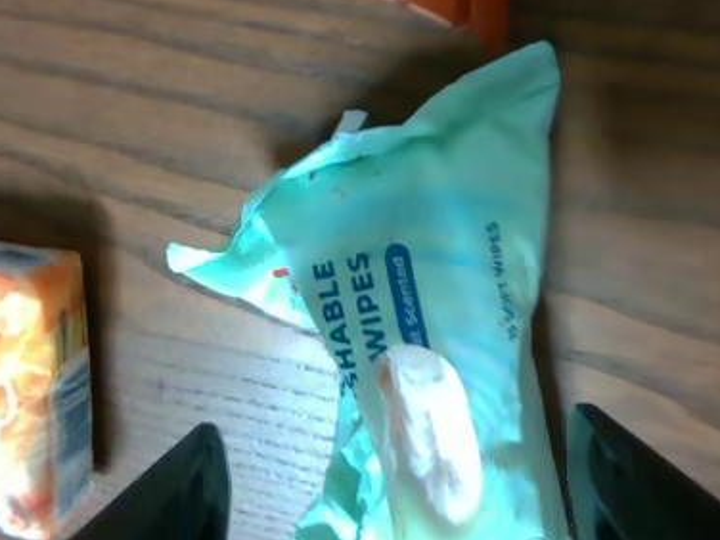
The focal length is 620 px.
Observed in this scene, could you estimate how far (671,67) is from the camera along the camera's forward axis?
119 millimetres

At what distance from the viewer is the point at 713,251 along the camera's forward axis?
4.98 inches

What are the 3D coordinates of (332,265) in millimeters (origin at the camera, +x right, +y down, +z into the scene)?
(-4, -1, 103)

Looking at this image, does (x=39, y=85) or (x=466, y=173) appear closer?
(x=466, y=173)

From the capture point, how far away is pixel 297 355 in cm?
15.9

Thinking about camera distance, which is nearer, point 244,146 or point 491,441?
point 491,441

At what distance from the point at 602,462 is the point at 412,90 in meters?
0.084

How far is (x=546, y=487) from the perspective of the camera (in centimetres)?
11.8

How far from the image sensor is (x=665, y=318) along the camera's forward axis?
0.133 metres

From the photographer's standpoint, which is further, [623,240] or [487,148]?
[623,240]

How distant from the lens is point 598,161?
127 millimetres

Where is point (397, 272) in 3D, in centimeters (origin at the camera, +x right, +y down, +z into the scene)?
(0.6, 0.0, 10.4)

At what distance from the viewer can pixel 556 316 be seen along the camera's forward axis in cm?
13.9

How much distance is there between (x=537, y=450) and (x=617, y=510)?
0.043m

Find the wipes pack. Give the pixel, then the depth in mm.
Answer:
(435, 339), 105 mm

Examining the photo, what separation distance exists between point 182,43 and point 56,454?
10.7 centimetres

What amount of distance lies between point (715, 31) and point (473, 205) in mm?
61

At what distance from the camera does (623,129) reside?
0.407 ft
